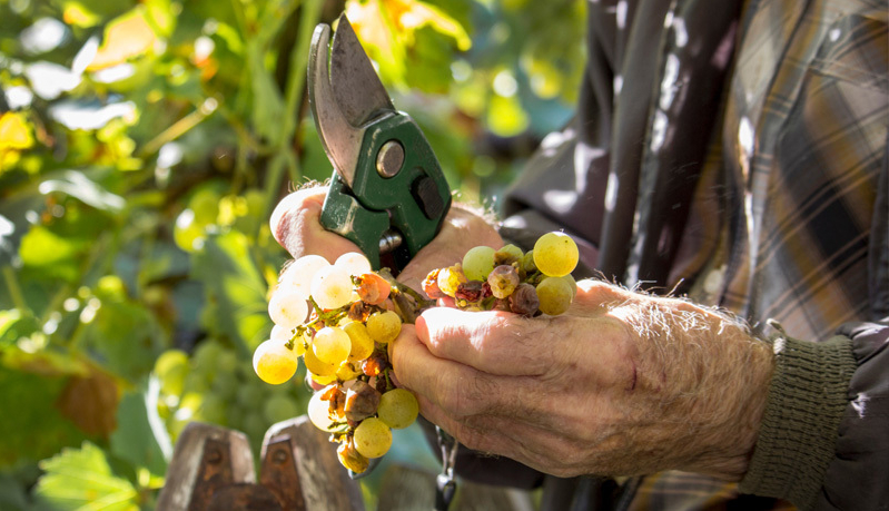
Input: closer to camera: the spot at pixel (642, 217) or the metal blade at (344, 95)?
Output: The metal blade at (344, 95).
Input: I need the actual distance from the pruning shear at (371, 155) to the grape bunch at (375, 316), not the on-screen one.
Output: 6 cm.
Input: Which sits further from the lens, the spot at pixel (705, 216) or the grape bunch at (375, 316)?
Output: The spot at pixel (705, 216).
